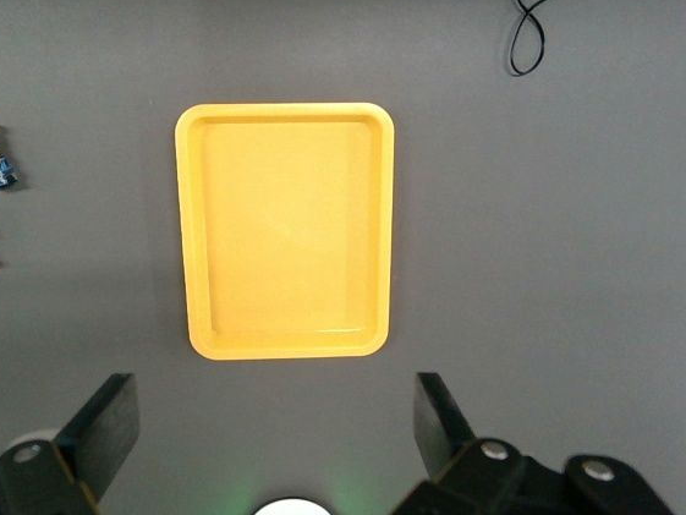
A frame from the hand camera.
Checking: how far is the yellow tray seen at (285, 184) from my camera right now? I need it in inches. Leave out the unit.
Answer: 24.2
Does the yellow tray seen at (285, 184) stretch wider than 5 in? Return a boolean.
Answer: True
